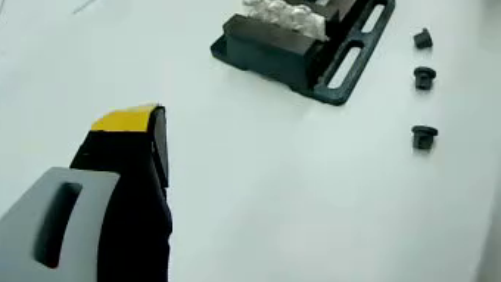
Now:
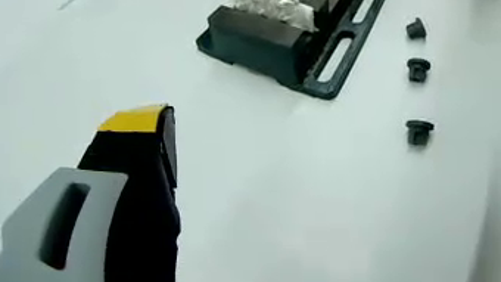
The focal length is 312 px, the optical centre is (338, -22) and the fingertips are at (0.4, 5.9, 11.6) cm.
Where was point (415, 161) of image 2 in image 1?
[420, 165]
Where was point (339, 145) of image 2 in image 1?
[347, 149]
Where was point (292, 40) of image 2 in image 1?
[304, 48]
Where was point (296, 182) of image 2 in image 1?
[305, 183]
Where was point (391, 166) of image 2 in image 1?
[395, 170]
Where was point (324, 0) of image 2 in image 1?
[335, 10]
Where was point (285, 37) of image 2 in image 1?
[297, 45]
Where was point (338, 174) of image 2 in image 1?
[345, 177]
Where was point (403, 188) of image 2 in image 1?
[407, 192]
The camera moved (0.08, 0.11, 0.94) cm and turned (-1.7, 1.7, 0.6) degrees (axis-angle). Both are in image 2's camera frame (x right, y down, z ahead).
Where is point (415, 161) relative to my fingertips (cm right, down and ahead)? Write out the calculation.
Match in image 1: (420, 165)
Lens distortion: too large to triangulate
Estimated depth ~ 16.9 cm
Right of the camera ~ 4.9 cm
Down from the camera ~ 11.6 cm
From the fingertips = (right, down, depth) - fingertips = (4.9, 11.6, 16.9) - (0.4, 5.9, 11.6) = (4.5, 5.7, 5.3) cm
Would closing now pinch that exact spot? no
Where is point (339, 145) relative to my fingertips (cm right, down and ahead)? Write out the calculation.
Match in image 1: (347, 149)
Lens distortion: too large to triangulate
Estimated depth ~ 18.3 cm
Right of the camera ~ 0.1 cm
Down from the camera ~ 10.9 cm
From the fingertips = (right, down, depth) - fingertips = (0.1, 10.9, 18.3) - (0.4, 5.9, 11.6) = (-0.3, 5.0, 6.7) cm
Would closing now pinch that exact spot? no
